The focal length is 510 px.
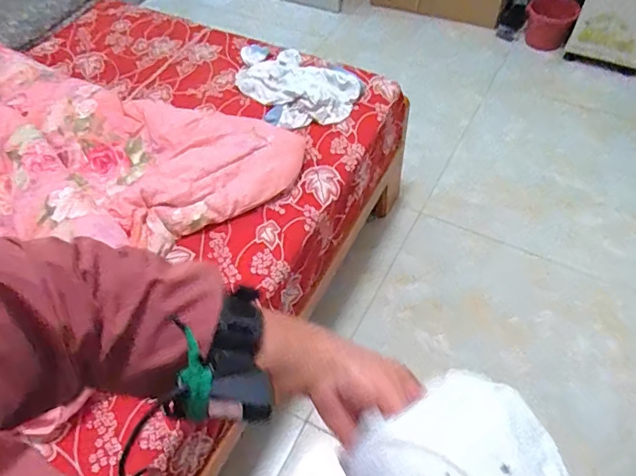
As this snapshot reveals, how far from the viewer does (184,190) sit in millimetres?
1123

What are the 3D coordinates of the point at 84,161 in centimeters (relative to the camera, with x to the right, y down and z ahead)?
(-55.4, -18.2, 121.7)

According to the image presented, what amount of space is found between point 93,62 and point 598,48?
2094 mm

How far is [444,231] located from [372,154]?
18.25 inches

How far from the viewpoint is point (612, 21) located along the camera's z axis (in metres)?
2.175

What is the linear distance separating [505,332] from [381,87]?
811mm

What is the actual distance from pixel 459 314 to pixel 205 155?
908 mm

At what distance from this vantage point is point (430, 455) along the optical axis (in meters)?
0.343

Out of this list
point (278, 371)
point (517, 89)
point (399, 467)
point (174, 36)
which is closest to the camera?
point (399, 467)

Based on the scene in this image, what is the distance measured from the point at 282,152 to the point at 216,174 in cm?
16.7

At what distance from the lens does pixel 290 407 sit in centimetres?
139.8

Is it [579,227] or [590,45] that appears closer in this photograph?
[579,227]

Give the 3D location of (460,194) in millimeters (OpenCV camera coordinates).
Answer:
(525, -159, 1885)

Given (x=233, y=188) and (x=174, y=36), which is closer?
(x=233, y=188)

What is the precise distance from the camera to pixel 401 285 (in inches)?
64.77

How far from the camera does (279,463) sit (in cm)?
132.9

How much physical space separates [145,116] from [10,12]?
87.6cm

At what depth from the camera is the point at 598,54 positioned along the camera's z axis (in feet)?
7.545

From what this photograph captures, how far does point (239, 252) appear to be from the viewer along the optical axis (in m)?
1.120

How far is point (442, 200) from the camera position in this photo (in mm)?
1851

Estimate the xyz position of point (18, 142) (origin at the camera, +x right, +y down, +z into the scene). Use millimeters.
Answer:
(-696, -221, 1191)

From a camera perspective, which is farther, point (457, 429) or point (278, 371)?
point (278, 371)

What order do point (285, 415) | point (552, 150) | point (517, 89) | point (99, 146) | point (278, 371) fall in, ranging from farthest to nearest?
point (517, 89) → point (552, 150) → point (285, 415) → point (99, 146) → point (278, 371)
